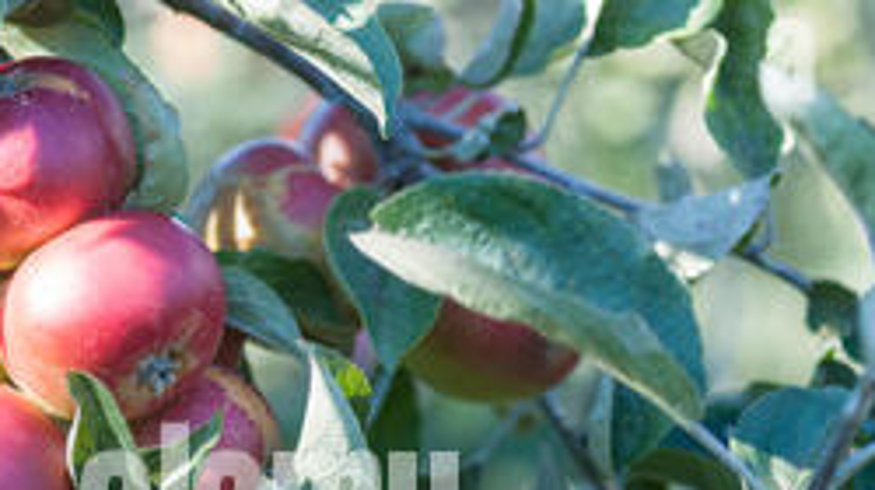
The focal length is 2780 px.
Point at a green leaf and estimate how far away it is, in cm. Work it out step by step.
Location: (547, 274)
Edges: (393, 197), (701, 358)
Apparent size = √((701 − 393)² + (358 − 197)²) = 348 px
True size ≈ 8.5 cm
Distance from the camera = focal length × true size ÷ apparent size = 2780 × 8.5 ÷ 348 = 67.9 cm
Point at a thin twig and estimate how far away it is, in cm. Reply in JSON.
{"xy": [586, 467], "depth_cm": 94.9}
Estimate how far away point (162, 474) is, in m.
0.717
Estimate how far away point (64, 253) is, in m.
0.723
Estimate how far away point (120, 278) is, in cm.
71.4
